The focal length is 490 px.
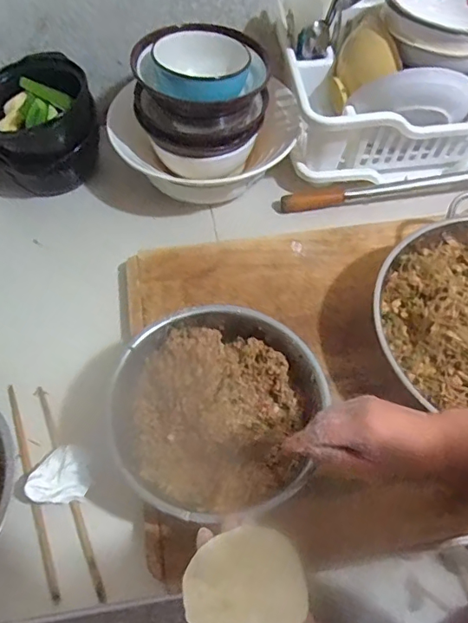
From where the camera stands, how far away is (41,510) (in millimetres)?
544

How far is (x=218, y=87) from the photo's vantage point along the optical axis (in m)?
0.678

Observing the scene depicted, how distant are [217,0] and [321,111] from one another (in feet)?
0.819

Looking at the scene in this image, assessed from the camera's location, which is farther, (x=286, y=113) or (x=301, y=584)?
(x=286, y=113)

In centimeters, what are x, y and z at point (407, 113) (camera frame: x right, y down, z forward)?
(25.5, -29.0, 73.0)

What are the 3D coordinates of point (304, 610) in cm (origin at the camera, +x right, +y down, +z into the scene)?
(5.8, 24.5, 39.7)

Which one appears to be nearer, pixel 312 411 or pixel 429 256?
pixel 312 411

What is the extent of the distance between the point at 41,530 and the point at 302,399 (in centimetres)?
32.4

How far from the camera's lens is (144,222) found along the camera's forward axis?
0.826 meters

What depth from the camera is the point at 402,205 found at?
0.823m

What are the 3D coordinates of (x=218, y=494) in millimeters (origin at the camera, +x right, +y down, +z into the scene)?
(-16, 188, 498)

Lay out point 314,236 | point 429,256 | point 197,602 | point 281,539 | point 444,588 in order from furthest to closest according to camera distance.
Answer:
1. point 444,588
2. point 314,236
3. point 429,256
4. point 281,539
5. point 197,602

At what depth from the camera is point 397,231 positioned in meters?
0.752

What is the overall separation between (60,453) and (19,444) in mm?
56

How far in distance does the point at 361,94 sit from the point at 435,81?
10.0 cm

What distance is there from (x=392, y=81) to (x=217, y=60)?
0.841 ft

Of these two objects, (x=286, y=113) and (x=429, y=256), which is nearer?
(x=429, y=256)

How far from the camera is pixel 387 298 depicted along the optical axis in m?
0.618

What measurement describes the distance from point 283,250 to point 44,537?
490 millimetres

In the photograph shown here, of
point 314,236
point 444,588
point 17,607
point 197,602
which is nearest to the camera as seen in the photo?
point 197,602

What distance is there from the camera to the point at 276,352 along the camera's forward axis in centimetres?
55.9

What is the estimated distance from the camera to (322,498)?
0.538m

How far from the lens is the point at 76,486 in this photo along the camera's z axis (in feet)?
1.805
